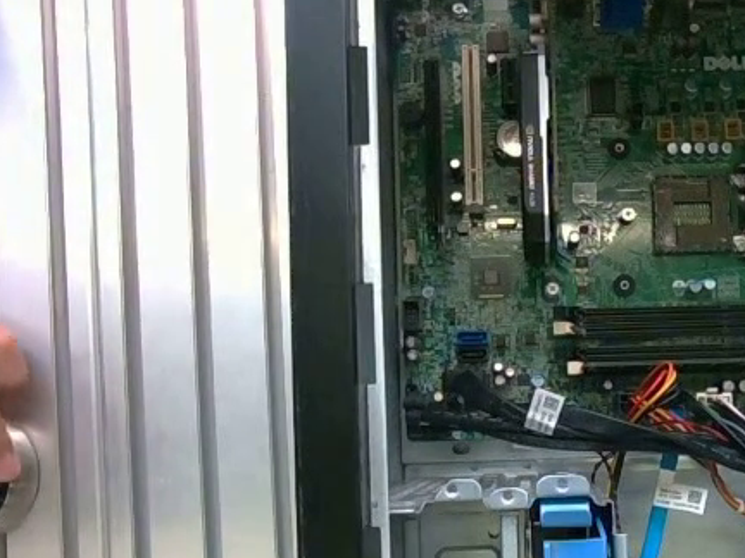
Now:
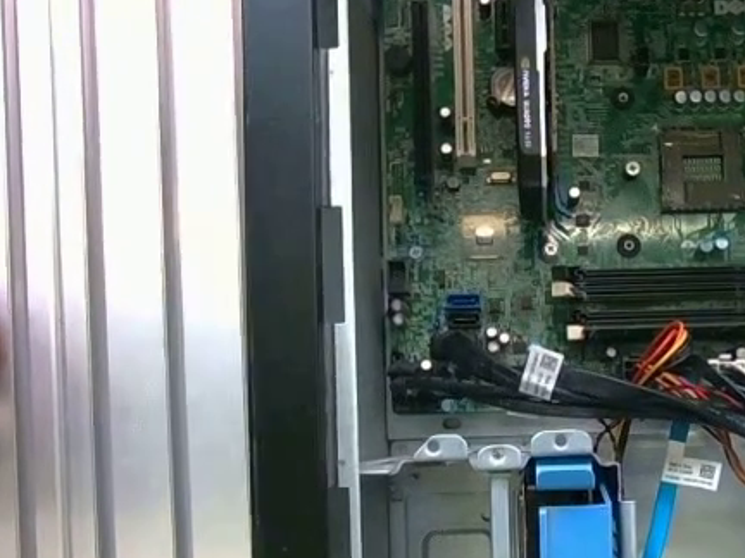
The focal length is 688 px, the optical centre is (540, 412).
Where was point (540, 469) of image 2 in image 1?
[544, 508]
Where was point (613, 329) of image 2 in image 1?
[609, 366]
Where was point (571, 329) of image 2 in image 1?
[571, 365]
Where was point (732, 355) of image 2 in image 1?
[718, 388]
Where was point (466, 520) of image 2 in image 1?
[474, 538]
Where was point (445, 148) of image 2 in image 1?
[455, 197]
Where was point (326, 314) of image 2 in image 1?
[360, 377]
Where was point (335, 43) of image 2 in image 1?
[367, 140]
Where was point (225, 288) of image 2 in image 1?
[250, 323]
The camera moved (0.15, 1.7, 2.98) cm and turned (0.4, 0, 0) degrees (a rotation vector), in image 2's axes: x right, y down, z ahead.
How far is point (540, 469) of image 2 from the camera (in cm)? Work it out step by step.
In image 1: (544, 508)
Lens distortion: small
Corrected for the turn = (544, 508) rotated by (-0.4, 0, 0) degrees = (544, 513)
Shift in y = 513 − 469 = 44 px
Pixels from centre = 513 − 412 = 101 px
Depth = (focal length × move down − pixels from centre × move ahead) ÷ shift = (688 × 1.7 − 101 × 2.98) ÷ 44 = (1169.6 − 300.98) ÷ 44 = 868.62 ÷ 44 = 19.7 cm
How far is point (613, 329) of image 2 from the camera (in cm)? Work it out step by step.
In image 1: (609, 366)
Lens distortion: small
Corrected for the turn = (609, 366) rotated by (-0.4, 0, 0) degrees = (609, 371)
Shift in y = 371 − 329 = 42 px
Pixels from centre = 371 − 412 = -41 px
Depth = (focal length × move down − pixels from centre × move ahead) ÷ shift = (688 × 1.7 − (-41) × 2.98) ÷ 42 = (1169.6 − (-122.18)) ÷ 42 = 1291.78 ÷ 42 = 30.8 cm
